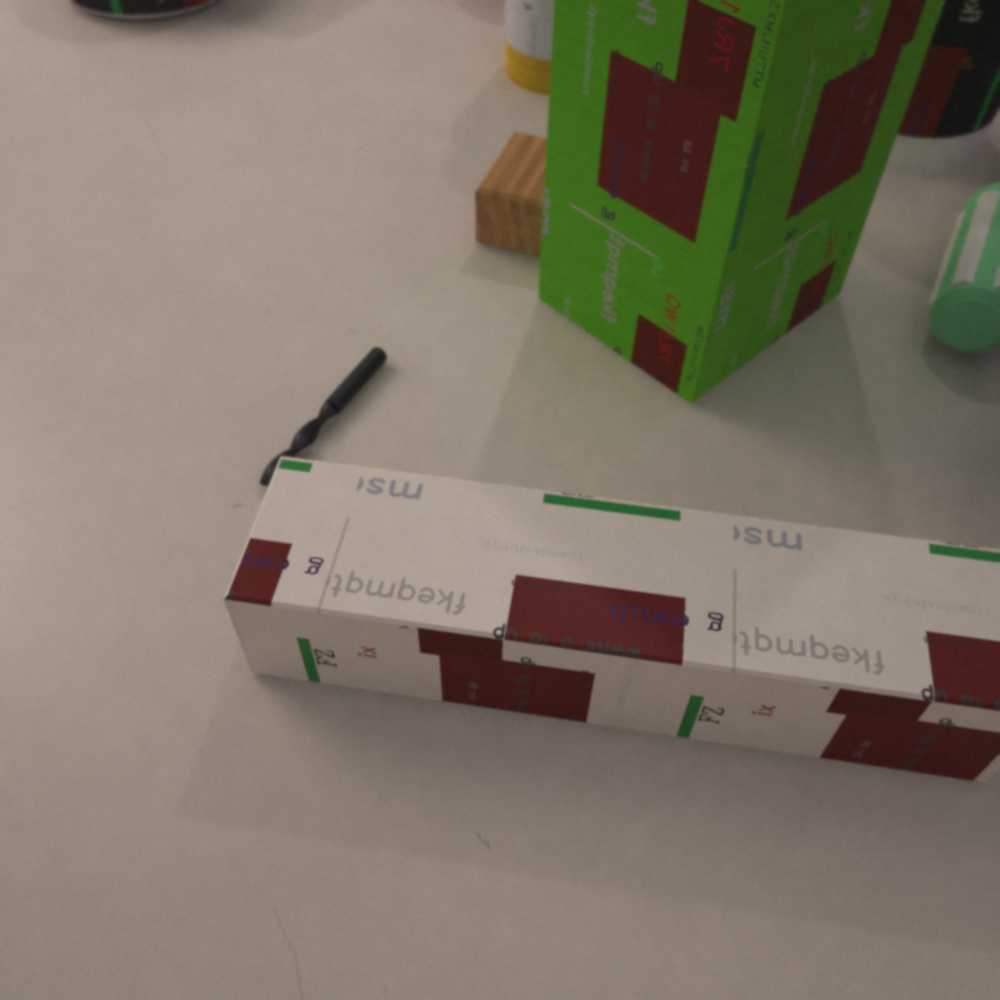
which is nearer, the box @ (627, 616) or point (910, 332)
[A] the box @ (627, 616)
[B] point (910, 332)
A
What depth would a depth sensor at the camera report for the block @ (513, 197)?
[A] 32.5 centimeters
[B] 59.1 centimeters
A
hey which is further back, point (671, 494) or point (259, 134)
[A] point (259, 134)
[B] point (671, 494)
A
